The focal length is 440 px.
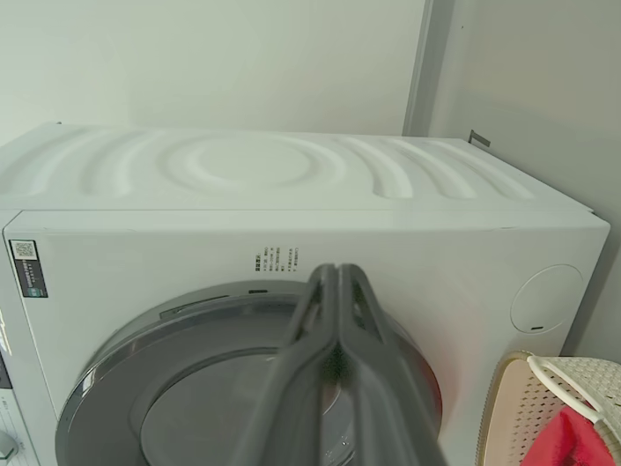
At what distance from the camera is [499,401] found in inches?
19.16

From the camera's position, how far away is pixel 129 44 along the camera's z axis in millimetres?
764

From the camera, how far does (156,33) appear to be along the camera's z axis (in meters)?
0.762

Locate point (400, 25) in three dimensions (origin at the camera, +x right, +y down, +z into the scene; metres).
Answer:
(0.171, -0.395, 0.821)

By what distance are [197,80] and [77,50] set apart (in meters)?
0.206

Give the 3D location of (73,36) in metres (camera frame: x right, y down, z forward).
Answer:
(-0.408, -0.338, 0.748)

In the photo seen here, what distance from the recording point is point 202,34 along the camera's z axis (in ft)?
2.547

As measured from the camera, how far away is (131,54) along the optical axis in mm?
770

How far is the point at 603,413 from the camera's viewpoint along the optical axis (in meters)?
0.344

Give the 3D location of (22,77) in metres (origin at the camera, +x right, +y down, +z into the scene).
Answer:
(-0.508, -0.273, 0.766)

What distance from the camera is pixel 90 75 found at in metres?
0.775

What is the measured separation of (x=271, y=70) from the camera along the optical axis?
829mm

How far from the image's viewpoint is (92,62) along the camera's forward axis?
0.768 metres
